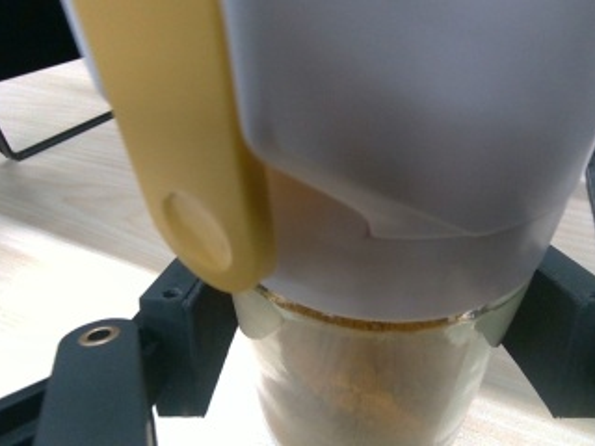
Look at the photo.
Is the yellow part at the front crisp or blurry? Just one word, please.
Blurry
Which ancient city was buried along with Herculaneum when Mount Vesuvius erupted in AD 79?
Pompeii was buried along with Herculaneum in that eruption.
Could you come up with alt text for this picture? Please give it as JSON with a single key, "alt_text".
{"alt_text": "Close-up of a clear container with a pale grey top and a yellow strip, between dark gripper fingers."}
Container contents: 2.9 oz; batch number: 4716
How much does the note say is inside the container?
The note says the container holds 2.9 oz.
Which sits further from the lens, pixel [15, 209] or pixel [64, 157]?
pixel [64, 157]
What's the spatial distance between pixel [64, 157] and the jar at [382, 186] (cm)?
41.0
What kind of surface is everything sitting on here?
A pale wood-grain surface
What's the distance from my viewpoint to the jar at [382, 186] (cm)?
4.6
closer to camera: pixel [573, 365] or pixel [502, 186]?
pixel [502, 186]
